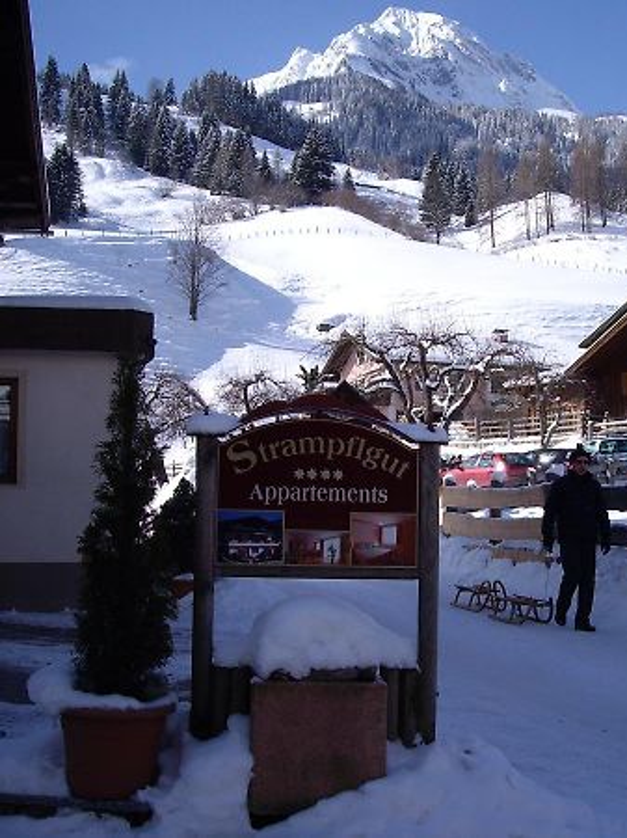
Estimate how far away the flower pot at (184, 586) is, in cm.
1059.8
